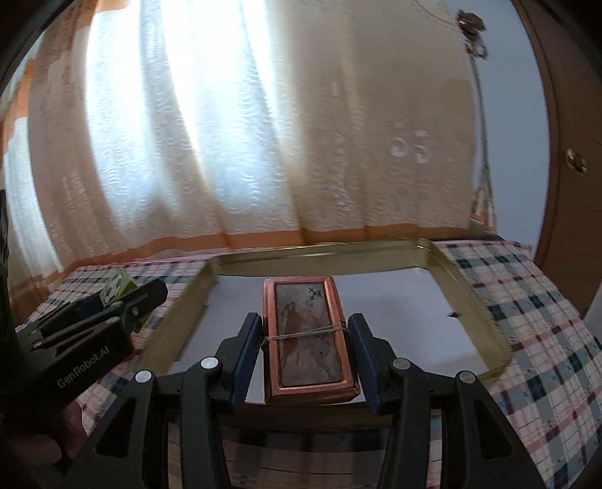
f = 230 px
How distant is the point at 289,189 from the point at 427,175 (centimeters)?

22.4

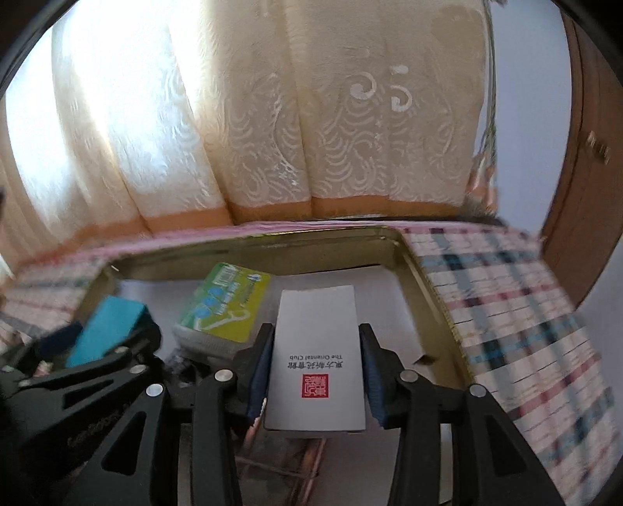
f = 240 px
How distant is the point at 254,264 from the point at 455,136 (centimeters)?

25.8

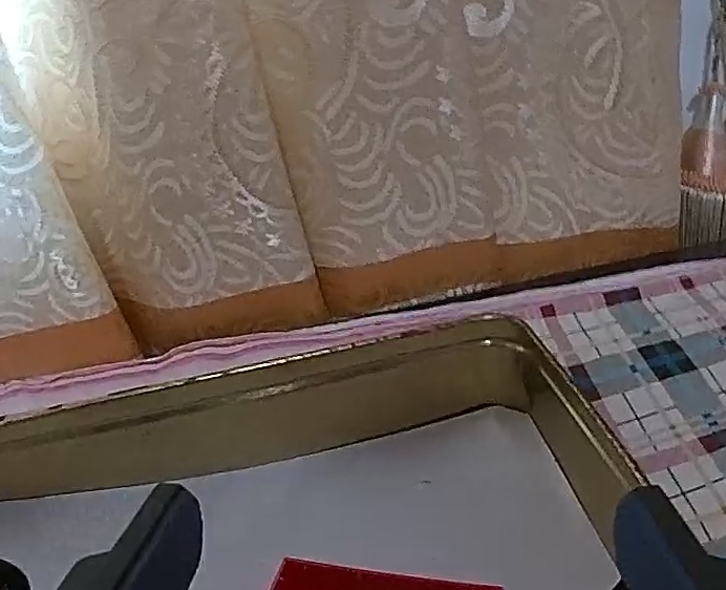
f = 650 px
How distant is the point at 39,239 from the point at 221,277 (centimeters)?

9.6

